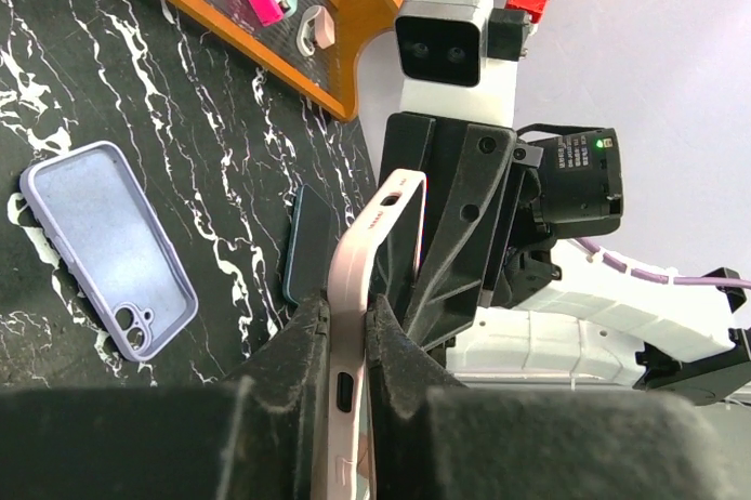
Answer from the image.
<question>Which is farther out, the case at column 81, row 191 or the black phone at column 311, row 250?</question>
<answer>the black phone</answer>
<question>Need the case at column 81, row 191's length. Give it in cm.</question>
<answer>about 15.0 centimeters</answer>
